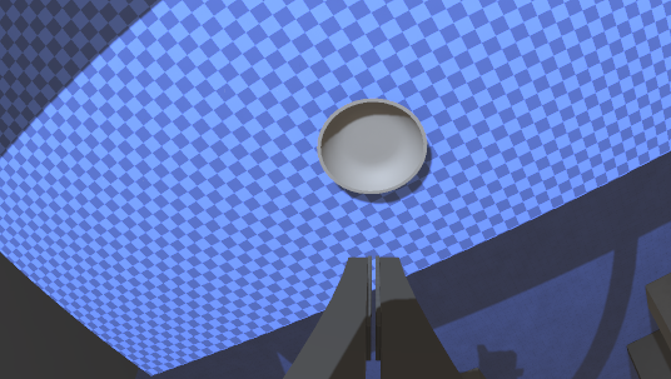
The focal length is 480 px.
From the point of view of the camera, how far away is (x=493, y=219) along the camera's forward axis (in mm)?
438

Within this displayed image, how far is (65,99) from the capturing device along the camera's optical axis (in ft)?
1.221

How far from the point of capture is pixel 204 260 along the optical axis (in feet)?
1.559

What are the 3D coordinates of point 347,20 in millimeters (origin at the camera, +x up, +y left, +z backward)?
(124, -8, -336)

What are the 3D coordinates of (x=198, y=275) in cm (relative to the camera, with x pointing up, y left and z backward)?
(-9.1, 14.6, -48.8)

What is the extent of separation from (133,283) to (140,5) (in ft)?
1.013

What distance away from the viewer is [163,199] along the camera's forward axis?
43.2cm

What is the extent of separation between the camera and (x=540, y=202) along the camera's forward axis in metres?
0.425

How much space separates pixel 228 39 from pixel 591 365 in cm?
191.5

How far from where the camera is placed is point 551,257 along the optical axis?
131.3 centimetres

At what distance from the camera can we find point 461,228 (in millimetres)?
445

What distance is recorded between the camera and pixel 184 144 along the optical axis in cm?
39.8
